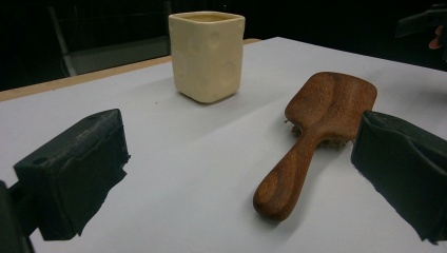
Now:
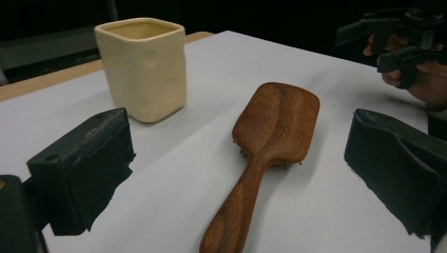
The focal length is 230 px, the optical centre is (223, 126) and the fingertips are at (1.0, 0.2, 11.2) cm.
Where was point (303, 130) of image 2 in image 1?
[358, 111]
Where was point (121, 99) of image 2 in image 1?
[183, 80]
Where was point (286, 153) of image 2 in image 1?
[340, 129]
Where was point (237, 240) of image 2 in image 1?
[291, 194]
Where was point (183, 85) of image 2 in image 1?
[239, 73]
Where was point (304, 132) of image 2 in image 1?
[360, 113]
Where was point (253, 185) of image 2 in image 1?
[307, 152]
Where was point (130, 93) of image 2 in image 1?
[192, 72]
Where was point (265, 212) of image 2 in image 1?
[316, 182]
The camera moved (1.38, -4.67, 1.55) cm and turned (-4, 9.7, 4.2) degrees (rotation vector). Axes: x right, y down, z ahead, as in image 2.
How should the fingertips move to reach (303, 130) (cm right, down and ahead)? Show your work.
Same point in image 1: (358, 111)
Lens distortion: small
Without the rotation = (358, 111) rotated by (4, -9.7, -4.2) degrees = (309, 89)
Shift in y = 89 - 130 = -41 px
Pixels from centre = 89 - 126 = -37 px
Depth = (focal length × move down - pixels from centre × move ahead) / shift = (230 × (-4.67) - (-37) × 1.55) / (-41) = (-1074.1 - (-57.35)) / (-41) = -1016.75 / (-41) = 24.8 cm
Right of the camera = (x - centre x) × depth / focal length = (303 - 223) × 24.8 / 230 = 8.6 cm
Down from the camera = (y - centre y) × depth / focal length = (130 - 126) × 24.8 / 230 = 0.4 cm
Offset = (right, down, depth) - fingertips = (8.6, 0.4, 24.8) - (1.0, 0.2, 11.2) = (7.6, 0.2, 13.6) cm
Between the fingers? no
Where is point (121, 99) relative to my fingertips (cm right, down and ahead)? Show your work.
Same point in image 1: (183, 80)
Lens distortion: small
Without the rotation = (183, 80) rotated by (4, -9.7, -4.2) degrees = (136, 65)
Shift in y = 65 - 99 = -34 px
Pixels from centre = 65 - 126 = -61 px
Depth = (focal length × move down - pixels from centre × move ahead) / shift = (230 × (-4.67) - (-61) × 1.55) / (-34) = (-1074.1 - (-94.55)) / (-34) = -979.55 / (-34) = 28.8 cm
Right of the camera = (x - centre x) × depth / focal length = (121 - 223) × 28.8 / 230 = -12.8 cm
Down from the camera = (y - centre y) × depth / focal length = (99 - 126) × 28.8 / 230 = -3.4 cm
Offset = (right, down, depth) - fingertips = (-12.8, -3.4, 28.8) - (1.0, 0.2, 11.2) = (-13.8, -3.6, 17.6) cm
Between the fingers? no
